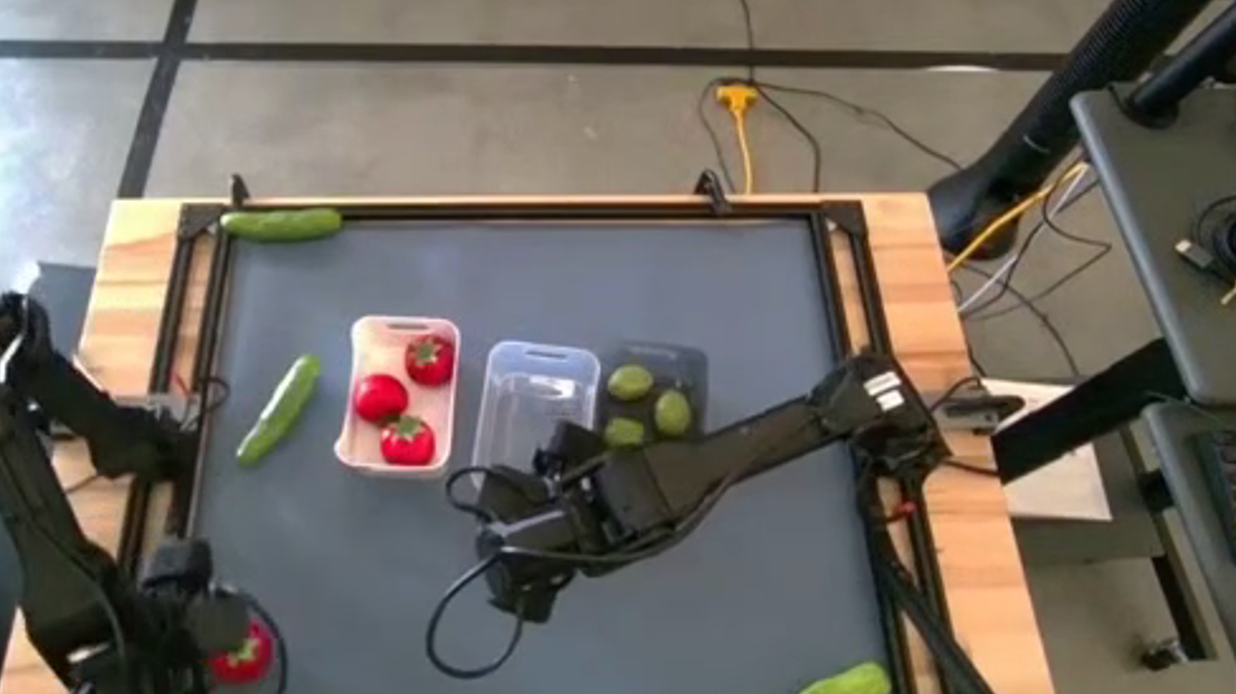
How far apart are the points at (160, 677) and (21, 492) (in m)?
0.196
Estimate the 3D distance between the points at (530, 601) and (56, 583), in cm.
39.0
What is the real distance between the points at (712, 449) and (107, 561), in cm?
49.8
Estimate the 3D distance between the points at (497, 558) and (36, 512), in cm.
36.6
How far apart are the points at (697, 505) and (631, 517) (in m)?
0.049
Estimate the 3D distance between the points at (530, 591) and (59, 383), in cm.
48.3
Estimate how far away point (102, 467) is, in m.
0.878
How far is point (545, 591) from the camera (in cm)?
73.7
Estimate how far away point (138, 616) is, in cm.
65.6
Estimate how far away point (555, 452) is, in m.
0.770
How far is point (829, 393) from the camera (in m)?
0.632
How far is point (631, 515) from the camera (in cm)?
59.7
